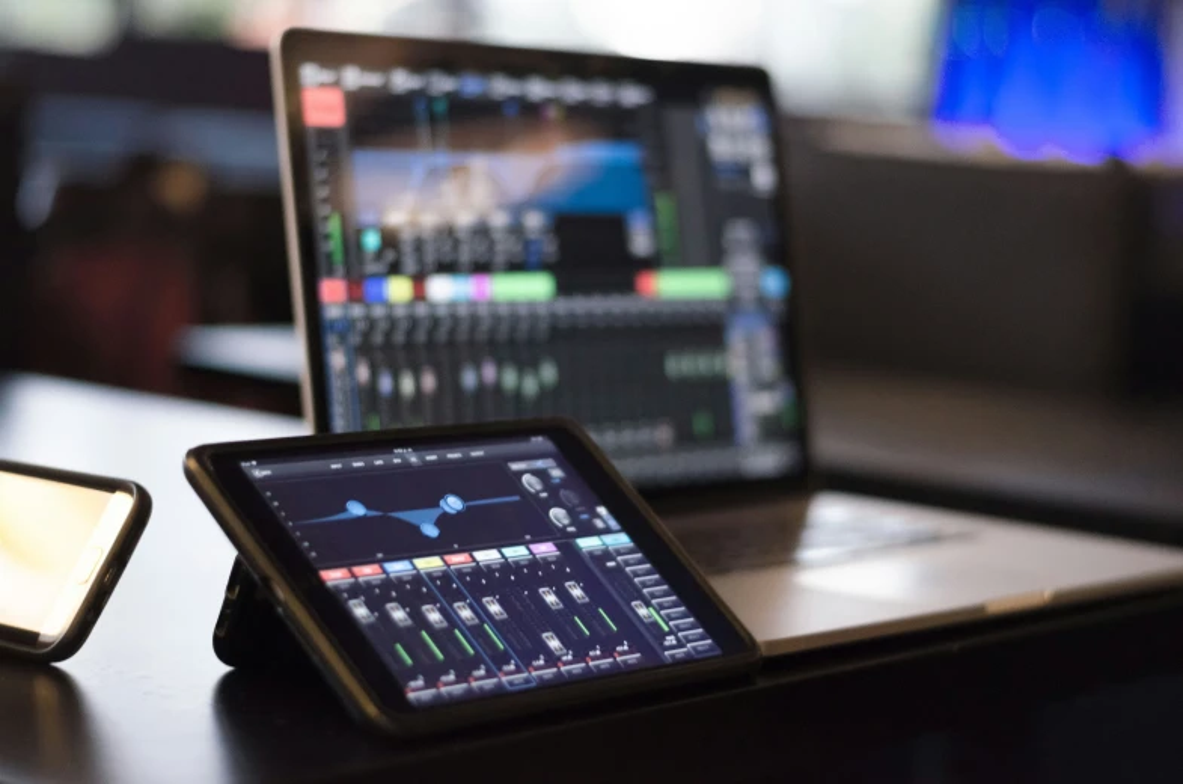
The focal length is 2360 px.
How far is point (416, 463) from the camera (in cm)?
110.2
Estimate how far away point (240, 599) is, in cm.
103.9
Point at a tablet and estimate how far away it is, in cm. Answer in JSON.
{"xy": [466, 569], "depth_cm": 105.8}
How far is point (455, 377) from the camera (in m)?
1.412
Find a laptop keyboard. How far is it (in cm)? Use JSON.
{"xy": [808, 543], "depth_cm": 139.4}
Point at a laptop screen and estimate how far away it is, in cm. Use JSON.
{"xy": [555, 257], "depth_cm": 147.0}
